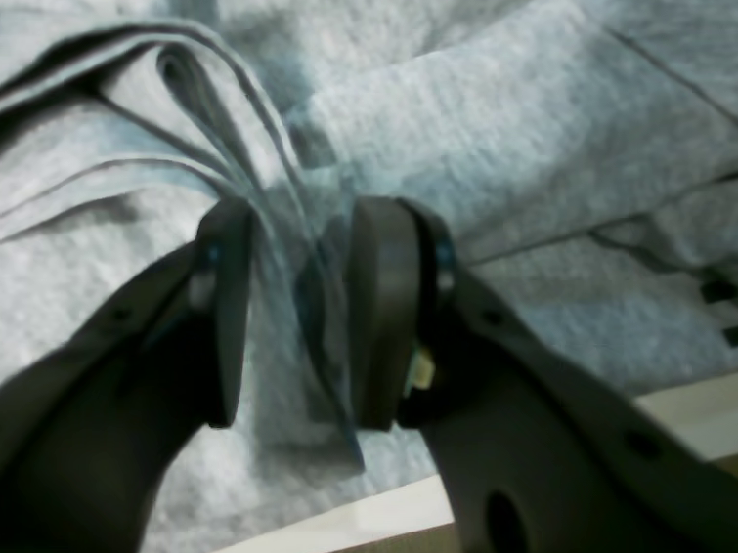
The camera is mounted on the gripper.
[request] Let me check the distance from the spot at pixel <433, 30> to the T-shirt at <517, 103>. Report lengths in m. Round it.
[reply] ~0.03 meters.
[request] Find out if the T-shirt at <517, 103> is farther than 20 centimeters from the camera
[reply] No.
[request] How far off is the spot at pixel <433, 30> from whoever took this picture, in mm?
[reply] ~143 millimeters.
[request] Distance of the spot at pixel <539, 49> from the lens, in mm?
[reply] ~145 millimeters.
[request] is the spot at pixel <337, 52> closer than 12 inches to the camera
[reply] Yes.
